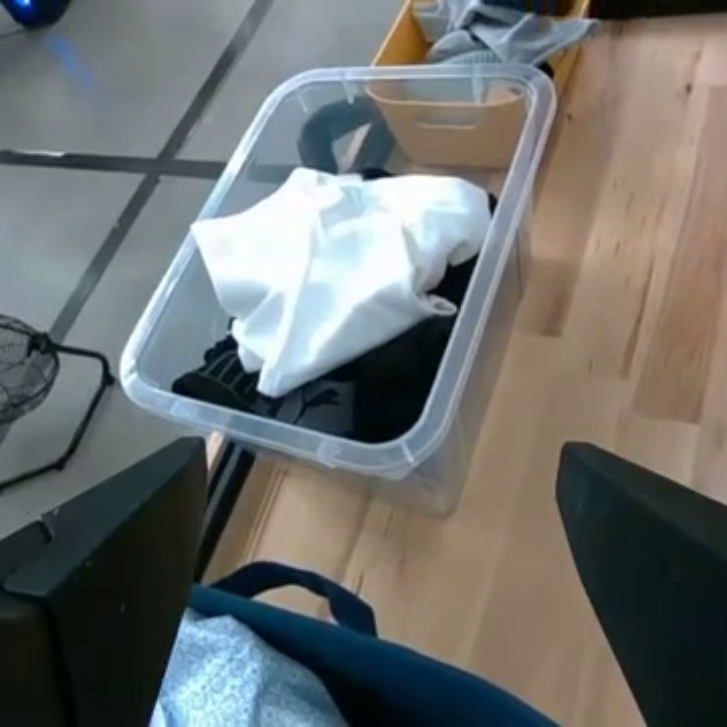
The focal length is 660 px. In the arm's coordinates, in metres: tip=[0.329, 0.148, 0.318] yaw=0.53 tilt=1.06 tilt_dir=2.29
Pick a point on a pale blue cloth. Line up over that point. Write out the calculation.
Pale blue cloth: pixel (253, 677)
Where the gripper would land: (514, 701)
Error right in the picture ≈ -0.107 m
Error up in the picture ≈ 0.019 m
Picture right, in the arm's axes = (cos(yaw), sin(yaw)) = (cos(0.53), sin(0.53)) = (0.863, 0.506)
Picture up, in the arm's axes = (-sin(yaw), cos(yaw)) = (-0.506, 0.863)
Move = error right × picture right + error up × picture up = -0.107 × (0.863, 0.506) + 0.019 × (-0.506, 0.863) = (-0.102, -0.038) m
Target = tip + move = (0.329, 0.148) + (-0.102, -0.038) = (0.227, 0.110) m
Length of the move = √((-0.102)² + (-0.038)²) = 0.109 m
Lined up before moving (within 0.02 m)? 0.109 ≥ 0.02, so no
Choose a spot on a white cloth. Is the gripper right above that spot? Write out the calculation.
White cloth: pixel (334, 265)
Where the gripper would land: (514, 701)
Error right in the picture ≈ -0.052 m
Error up in the picture ≈ 0.208 m
Picture right, in the arm's axes = (cos(yaw), sin(yaw)) = (cos(0.53), sin(0.53)) = (0.863, 0.506)
Picture up, in the arm's axes = (-sin(yaw), cos(yaw)) = (-0.506, 0.863)
Move = error right × picture right + error up × picture up = -0.052 × (0.863, 0.506) + 0.208 × (-0.506, 0.863) = (-0.150, 0.153) m
Target = tip + move = (0.329, 0.148) + (-0.150, 0.153) = (0.179, 0.301) m
Length of the move = √((-0.150)² + 0.153²) = 0.214 m
Lined up (within 0.02 m)? 0.214 ≥ 0.02, so no
